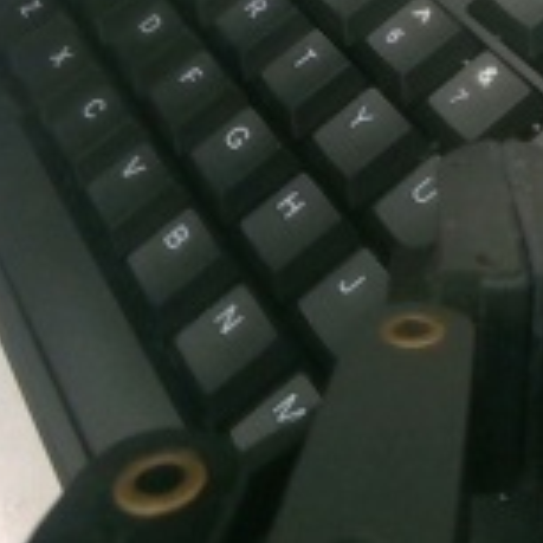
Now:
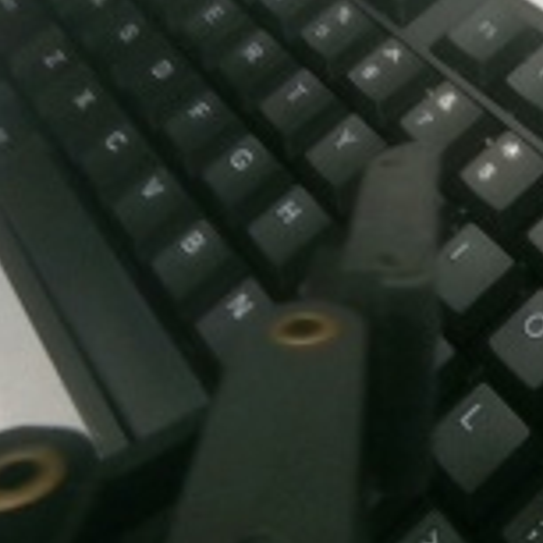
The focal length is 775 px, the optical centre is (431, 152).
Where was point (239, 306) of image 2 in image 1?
[228, 320]
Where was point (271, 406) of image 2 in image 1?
on the gripper
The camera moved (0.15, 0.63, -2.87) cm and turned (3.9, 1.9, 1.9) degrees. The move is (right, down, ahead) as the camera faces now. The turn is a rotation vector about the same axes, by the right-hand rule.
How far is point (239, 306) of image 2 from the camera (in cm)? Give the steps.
In image 1: (228, 320)
Lens distortion: small
Without the rotation = (228, 320) rotated by (-3.9, -1.9, -1.9) degrees = (203, 385)
Shift in y = 385 − 306 = 79 px
Pixels from centre = 385 − 152 = 233 px
Depth = (focal length × move down − pixels from centre × move ahead) / shift = (775 × 0.63 − 233 × (-2.87)) / 79 = (488.25 − (-668.71)) / 79 = 1156.96 / 79 = 14.6 cm
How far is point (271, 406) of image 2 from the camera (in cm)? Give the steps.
In image 1: it moves with the camera, so can't triangulate
Estimated depth ≈ 6.0 cm
